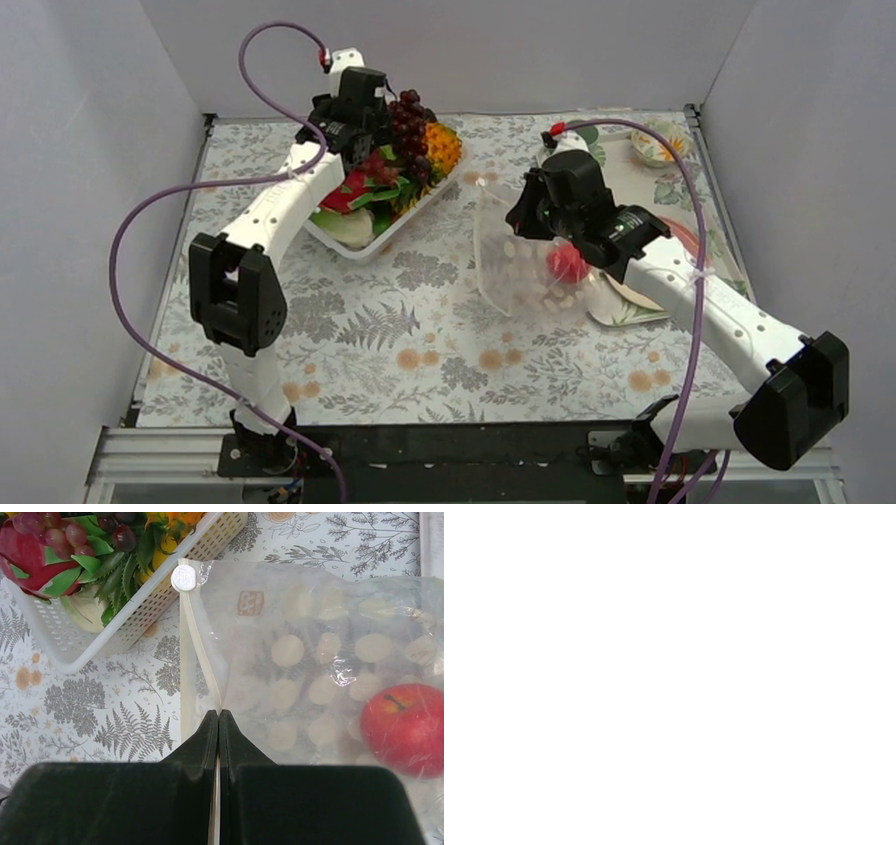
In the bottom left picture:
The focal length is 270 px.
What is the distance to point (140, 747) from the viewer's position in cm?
42.5

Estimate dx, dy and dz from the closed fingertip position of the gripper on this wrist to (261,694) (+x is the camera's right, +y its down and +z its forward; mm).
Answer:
(48, -4, 180)

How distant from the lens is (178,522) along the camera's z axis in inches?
10.09

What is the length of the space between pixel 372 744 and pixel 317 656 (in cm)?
11.4

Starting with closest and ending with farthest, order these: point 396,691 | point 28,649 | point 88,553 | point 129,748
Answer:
point 88,553 → point 396,691 → point 129,748 → point 28,649

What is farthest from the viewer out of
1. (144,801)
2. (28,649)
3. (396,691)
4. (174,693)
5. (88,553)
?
(28,649)

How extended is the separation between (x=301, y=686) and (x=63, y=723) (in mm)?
426

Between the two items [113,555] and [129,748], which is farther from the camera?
[129,748]

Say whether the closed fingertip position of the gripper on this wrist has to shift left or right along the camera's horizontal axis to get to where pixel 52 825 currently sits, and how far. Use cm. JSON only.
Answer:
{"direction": "left", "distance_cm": 1.8}

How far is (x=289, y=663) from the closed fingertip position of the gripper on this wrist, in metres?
0.204

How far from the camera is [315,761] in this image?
311mm

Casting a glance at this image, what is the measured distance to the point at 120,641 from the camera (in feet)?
1.257

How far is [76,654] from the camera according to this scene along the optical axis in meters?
0.369

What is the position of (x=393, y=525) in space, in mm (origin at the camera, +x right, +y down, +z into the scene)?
(191, -174, 300)

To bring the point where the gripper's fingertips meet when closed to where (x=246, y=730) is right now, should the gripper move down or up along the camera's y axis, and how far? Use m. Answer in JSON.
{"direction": "down", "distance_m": 0.037}

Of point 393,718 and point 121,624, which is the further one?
point 121,624

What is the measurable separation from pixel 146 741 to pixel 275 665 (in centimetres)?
23.1

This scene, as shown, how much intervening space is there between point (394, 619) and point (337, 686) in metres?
0.101

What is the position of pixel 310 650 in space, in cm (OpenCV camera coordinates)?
(10.7, -3.8, 33.1)

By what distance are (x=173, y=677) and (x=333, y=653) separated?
8.73 inches

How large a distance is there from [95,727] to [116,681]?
0.299 ft

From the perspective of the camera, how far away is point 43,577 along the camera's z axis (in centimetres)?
29.9

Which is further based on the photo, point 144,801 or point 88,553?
point 88,553

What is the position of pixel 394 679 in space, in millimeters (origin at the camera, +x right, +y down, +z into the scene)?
(191, -2, 299)

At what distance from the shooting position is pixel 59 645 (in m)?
0.367

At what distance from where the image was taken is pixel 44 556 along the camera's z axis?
286 millimetres

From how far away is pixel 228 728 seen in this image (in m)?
0.115
